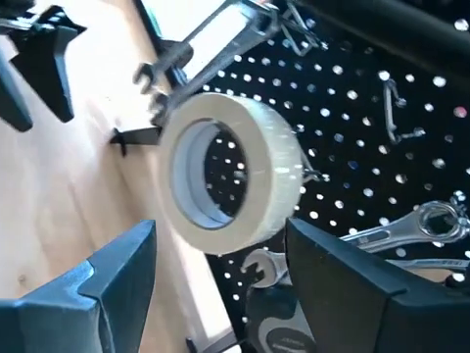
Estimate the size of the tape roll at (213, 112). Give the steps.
Physical size ≈ 10.6 cm
Opposite edges: (230, 96), (230, 251)
Size in the image = 251 - 96 = 155 px
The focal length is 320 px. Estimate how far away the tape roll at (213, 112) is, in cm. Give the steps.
Depth = focal length × physical size / size in the image = 320 × 10.6 / 155 = 21.9 cm
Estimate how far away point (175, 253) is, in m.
0.38
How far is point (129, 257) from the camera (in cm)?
7.5
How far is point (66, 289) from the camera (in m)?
0.06
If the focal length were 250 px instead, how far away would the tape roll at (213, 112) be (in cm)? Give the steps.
Depth = focal length × physical size / size in the image = 250 × 10.6 / 155 = 17.1 cm
